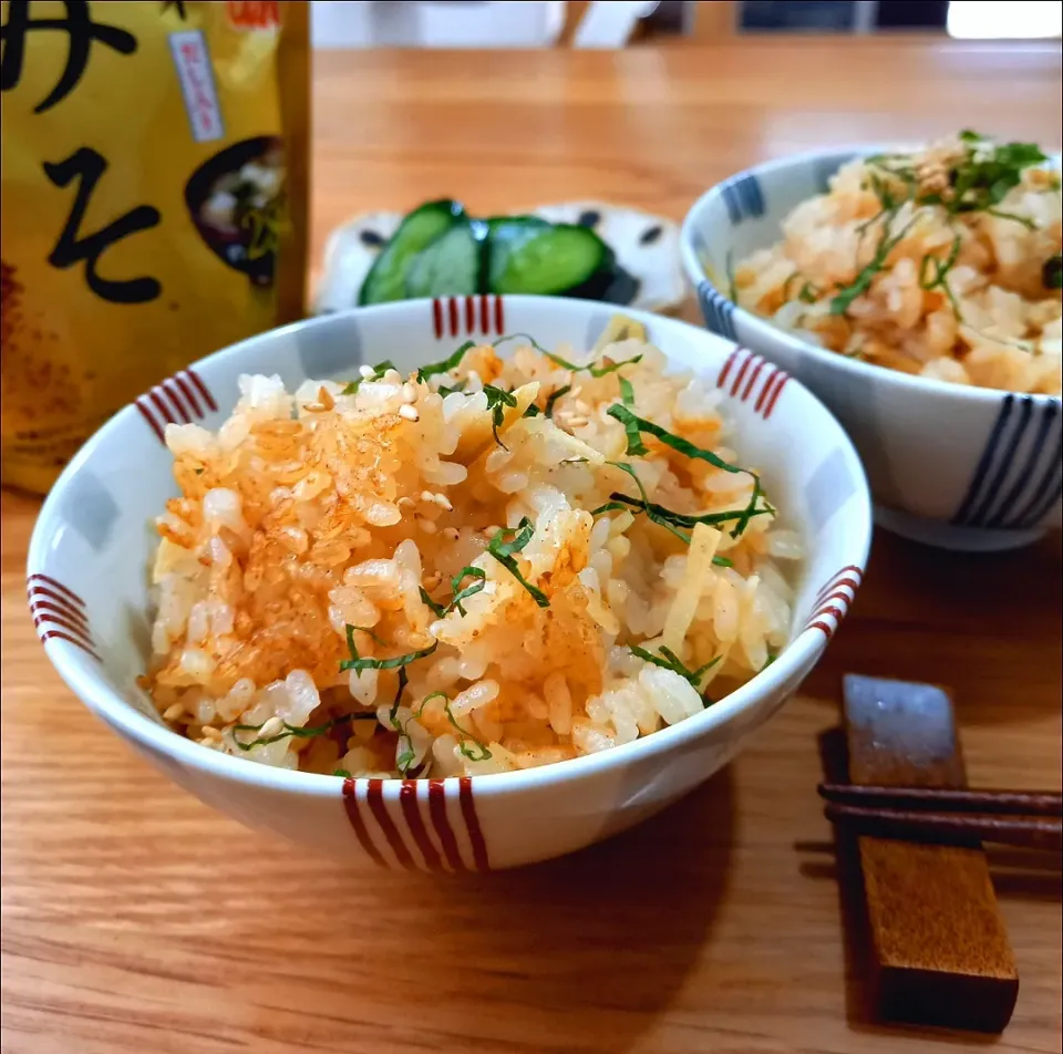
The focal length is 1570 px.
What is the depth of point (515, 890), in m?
0.232
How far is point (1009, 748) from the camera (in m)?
0.251
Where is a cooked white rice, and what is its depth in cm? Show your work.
Pixel: (427, 518)
Opposite edges: (157, 593), (795, 536)
Apparent size = √((795 - 157)² + (593 - 536)²) = 641 px
Actual size ≈ 8.8 cm
Distance from the camera = focal length × actual size / apparent size = 1570 × 8.8 / 641 = 21.6 cm
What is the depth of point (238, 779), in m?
0.190
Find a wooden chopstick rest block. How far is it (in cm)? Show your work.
Pixel: (924, 880)
Opposite edges: (887, 681), (957, 1026)
Apparent size = √((957 - 887)² + (1026 - 681)²) = 352 px
Actual size ≈ 4.9 cm
Distance from the camera = focal length × actual size / apparent size = 1570 × 4.9 / 352 = 21.9 cm
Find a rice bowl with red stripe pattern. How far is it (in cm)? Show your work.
Pixel: (447, 775)
Opposite edges: (49, 655), (866, 523)
Apparent size = √((866 - 49)² + (655 - 523)²) = 828 px
Actual size ≈ 11.4 cm
Distance from the camera = focal length × actual size / apparent size = 1570 × 11.4 / 828 = 21.6 cm
